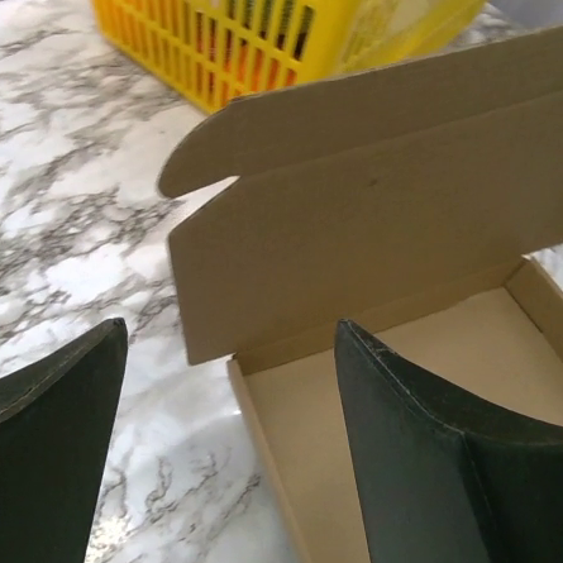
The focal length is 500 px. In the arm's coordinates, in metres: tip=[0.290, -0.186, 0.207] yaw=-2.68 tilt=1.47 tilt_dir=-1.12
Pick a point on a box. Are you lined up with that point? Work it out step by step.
Box: at (389, 203)
Where the gripper would land if lowered vertically: (199, 471)
Gap right in the picture ≈ 0.067 m
Gap up in the picture ≈ 0.072 m
Picture right, in the arm's axes = (cos(yaw), sin(yaw)) = (cos(-2.68), sin(-2.68)) = (-0.895, -0.445)
Picture up, in the arm's axes = (-sin(yaw), cos(yaw)) = (0.445, -0.895)
Move = gap right · picture right + gap up · picture up = 0.067 · (-0.895, -0.445) + 0.072 · (0.445, -0.895) = (-0.028, -0.094) m
New position = tip + move = (0.290, -0.186) + (-0.028, -0.094) = (0.262, -0.280) m
Distance to move = √((-0.028)² + (-0.094)²) = 0.098 m
Lined up (within 0.02 m)? 0.098 ≥ 0.02, so no
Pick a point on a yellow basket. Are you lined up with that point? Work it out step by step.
Yellow basket: at (225, 28)
Where the gripper would land if lowered vertically: (199, 471)
Gap right in the picture ≈ -0.004 m
Gap up in the picture ≈ 0.284 m
Picture right, in the arm's axes = (cos(yaw), sin(yaw)) = (cos(-2.68), sin(-2.68)) = (-0.895, -0.445)
Picture up, in the arm's axes = (-sin(yaw), cos(yaw)) = (0.445, -0.895)
Move = gap right · picture right + gap up · picture up = -0.004 · (-0.895, -0.445) + 0.284 · (0.445, -0.895) = (0.130, -0.252) m
New position = tip + move = (0.290, -0.186) + (0.130, -0.252) = (0.420, -0.438) m
Distance to move = √(0.130² + (-0.252)²) = 0.284 m
Lined up (within 0.02 m)? 0.284 ≥ 0.02, so no
